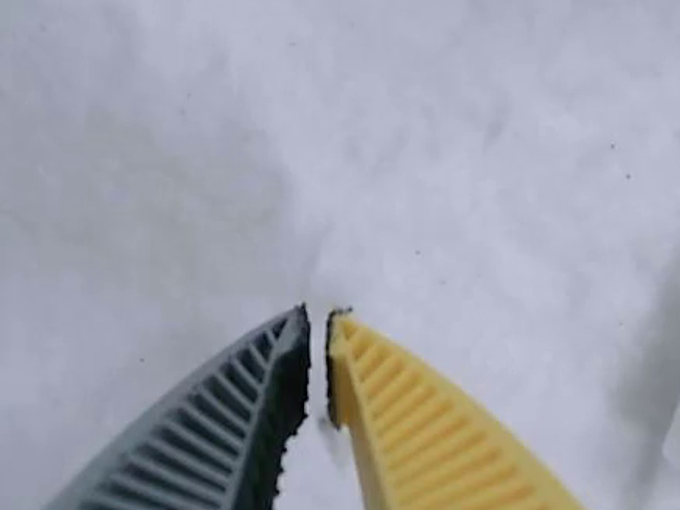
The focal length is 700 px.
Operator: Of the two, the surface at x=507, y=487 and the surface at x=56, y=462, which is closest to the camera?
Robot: Between the surface at x=507, y=487 and the surface at x=56, y=462, the one closer to the camera is the surface at x=507, y=487.
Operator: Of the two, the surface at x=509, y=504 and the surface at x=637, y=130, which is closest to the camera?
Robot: Between the surface at x=509, y=504 and the surface at x=637, y=130, the one closer to the camera is the surface at x=509, y=504.
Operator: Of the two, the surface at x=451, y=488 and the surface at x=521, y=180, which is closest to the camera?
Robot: Between the surface at x=451, y=488 and the surface at x=521, y=180, the one closer to the camera is the surface at x=451, y=488.
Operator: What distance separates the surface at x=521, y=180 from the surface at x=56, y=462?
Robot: The Euclidean distance from the surface at x=521, y=180 to the surface at x=56, y=462 measures 119 millimetres.
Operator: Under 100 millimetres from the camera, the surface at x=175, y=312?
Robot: No.
